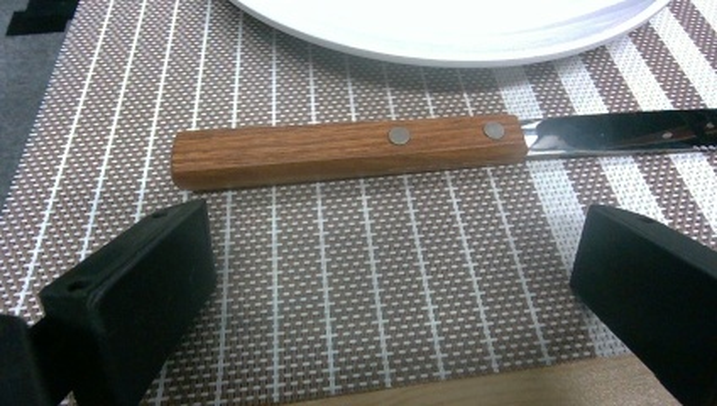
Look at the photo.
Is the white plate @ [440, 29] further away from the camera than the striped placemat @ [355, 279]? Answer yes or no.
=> Yes
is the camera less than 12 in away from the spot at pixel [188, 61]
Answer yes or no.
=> Yes
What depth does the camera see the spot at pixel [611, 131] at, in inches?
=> The spot at pixel [611, 131] sits about 4.4 in away.
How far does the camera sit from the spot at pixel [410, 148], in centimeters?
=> 10.1 cm.
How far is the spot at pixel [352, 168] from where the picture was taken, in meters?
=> 0.102 m, roughly.
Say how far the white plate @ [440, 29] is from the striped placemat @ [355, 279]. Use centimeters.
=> My estimate is 9.6 cm.
